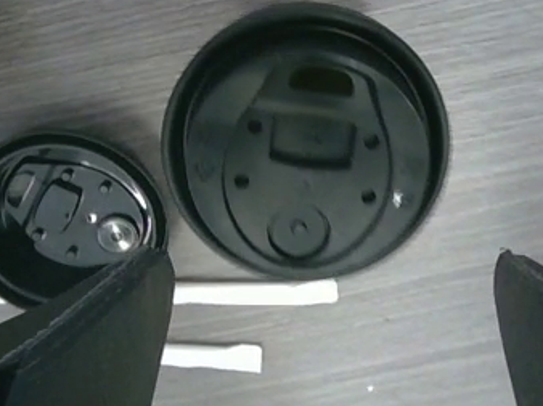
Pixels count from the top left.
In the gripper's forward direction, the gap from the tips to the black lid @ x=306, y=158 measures 4.3 cm.
